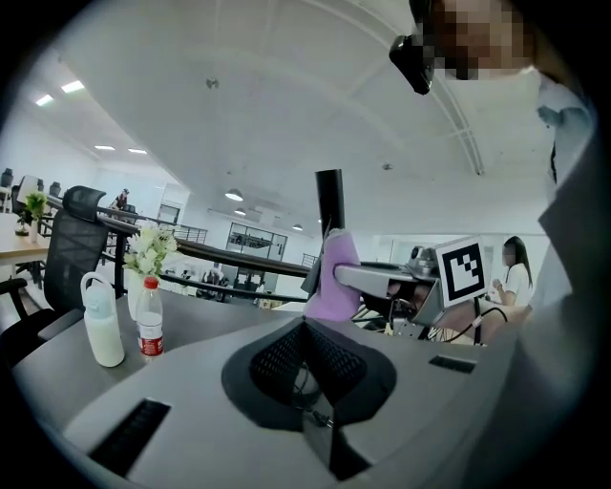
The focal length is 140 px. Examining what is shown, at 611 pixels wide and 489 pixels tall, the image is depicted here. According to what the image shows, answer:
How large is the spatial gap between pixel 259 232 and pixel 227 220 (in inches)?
61.56

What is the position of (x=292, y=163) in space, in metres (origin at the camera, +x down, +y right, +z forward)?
(-2.120, -0.341, 3.481)

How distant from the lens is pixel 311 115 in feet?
6.75

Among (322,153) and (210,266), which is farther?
(210,266)

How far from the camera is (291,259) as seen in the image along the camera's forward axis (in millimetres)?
6821

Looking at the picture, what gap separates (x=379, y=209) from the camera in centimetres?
378.9

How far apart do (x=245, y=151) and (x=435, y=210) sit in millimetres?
4659

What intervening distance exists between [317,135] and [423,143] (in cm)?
208.3

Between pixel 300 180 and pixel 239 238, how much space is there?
12.494 ft

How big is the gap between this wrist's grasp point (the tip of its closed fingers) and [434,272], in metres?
0.14

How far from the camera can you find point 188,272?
4947 millimetres

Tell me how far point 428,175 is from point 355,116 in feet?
7.46

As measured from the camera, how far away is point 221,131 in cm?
236.2

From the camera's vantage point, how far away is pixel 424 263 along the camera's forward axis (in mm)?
150

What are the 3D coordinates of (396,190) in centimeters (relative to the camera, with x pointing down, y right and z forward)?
(-145.8, 247.3, 338.4)

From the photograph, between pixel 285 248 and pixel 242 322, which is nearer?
pixel 242 322

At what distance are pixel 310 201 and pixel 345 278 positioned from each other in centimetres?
536.7

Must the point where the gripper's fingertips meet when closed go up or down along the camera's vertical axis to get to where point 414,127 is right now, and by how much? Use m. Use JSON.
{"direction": "up", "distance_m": 2.050}

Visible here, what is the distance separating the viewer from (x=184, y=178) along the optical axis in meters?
3.06

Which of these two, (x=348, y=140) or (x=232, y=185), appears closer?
(x=348, y=140)

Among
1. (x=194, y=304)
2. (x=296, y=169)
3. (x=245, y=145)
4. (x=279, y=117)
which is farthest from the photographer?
(x=296, y=169)

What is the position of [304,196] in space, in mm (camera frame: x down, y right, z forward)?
(-1757, -56, 5099)

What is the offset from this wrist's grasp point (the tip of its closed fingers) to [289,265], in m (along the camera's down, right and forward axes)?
(0.087, -0.109, 0.797)

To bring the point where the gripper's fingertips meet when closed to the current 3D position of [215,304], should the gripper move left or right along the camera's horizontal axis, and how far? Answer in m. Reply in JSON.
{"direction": "left", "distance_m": 0.465}

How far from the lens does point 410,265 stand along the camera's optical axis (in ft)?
0.57

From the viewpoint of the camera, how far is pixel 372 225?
395.7 centimetres

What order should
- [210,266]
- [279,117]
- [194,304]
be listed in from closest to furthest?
[194,304], [279,117], [210,266]
